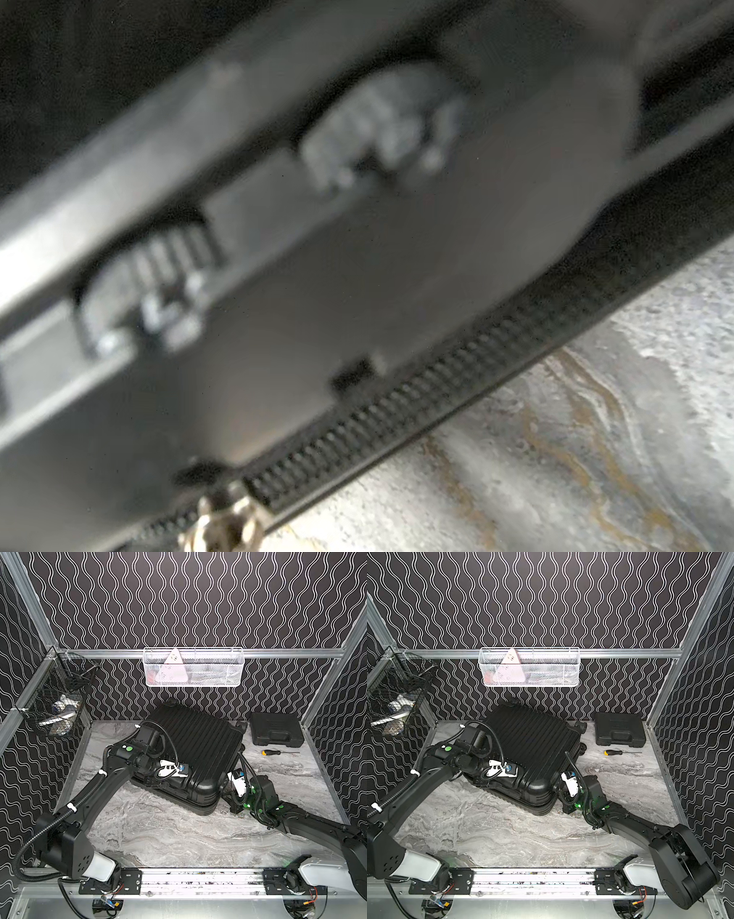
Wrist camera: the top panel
Query: From the camera's point of view, is the spot at (x=540, y=494) more than 15 inches away? Return a boolean.
Result: False
Query: I need the actual distance from the spot at (x=500, y=511) to the spot at (x=716, y=296), not the on-screen one. Measure in inches. A rough figure will do.
Result: 4 inches.
Query: Tell me the distance between the camera and the spot at (x=500, y=511). Measure in inches. A rough figure will do.
Result: 6 inches.
Query: what is distance between the spot at (x=450, y=495) and the spot at (x=618, y=330)
Measure in inches. A rough figure will do.
Result: 3 inches.
Query: Could you estimate how far the spot at (x=367, y=547) is from the camera? Measure in inches. A rough figure will do.
Result: 6 inches.
Query: What distance is there between the spot at (x=367, y=547) and the spot at (x=535, y=538)? Measure in inches. A rough figure will do.
Result: 2 inches.
Query: Tell me the distance between the camera and the spot at (x=450, y=495). Measure in inches. A rough figure will do.
Result: 7 inches.
